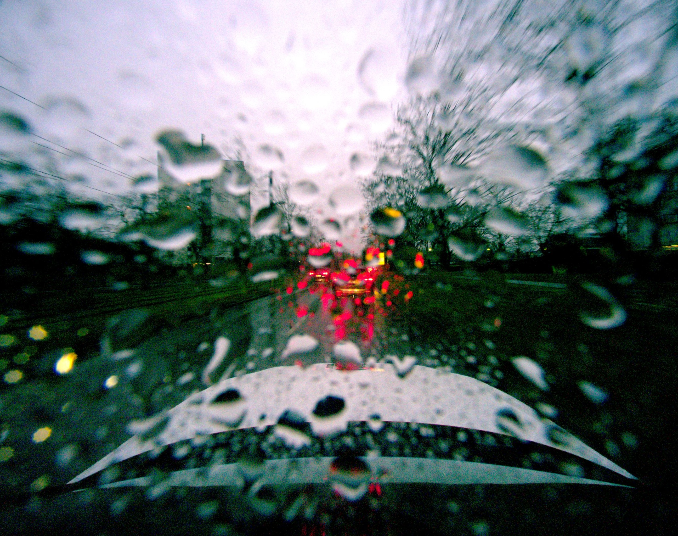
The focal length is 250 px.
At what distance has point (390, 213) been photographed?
20.7 meters

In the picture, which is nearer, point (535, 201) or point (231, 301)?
point (231, 301)

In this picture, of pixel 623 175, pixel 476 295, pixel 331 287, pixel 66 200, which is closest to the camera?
pixel 623 175

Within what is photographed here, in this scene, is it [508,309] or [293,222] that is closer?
[508,309]

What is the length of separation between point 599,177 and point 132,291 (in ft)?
79.7

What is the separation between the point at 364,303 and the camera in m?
10.2

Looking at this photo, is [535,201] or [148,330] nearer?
[148,330]

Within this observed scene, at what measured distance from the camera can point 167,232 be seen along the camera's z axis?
44808mm

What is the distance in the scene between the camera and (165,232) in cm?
4466

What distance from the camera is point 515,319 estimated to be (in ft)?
20.8

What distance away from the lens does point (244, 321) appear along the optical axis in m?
13.4

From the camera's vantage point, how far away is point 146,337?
5838 mm

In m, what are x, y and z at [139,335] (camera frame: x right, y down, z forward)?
(-4.59, 1.54, 5.71)

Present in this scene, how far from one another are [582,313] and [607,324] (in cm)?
143

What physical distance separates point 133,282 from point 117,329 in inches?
1185

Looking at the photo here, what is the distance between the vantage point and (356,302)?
33.3 feet

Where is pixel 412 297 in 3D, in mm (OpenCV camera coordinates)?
(3113, 1359, 11405)

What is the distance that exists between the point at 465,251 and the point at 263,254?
49250mm

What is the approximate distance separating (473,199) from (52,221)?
128ft

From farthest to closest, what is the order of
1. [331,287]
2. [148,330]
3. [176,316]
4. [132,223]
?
[132,223] > [331,287] > [176,316] > [148,330]

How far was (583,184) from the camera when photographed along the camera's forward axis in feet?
21.5

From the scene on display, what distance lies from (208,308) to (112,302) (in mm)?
6432

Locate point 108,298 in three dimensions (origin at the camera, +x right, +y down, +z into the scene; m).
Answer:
(-12.42, 1.67, 13.38)
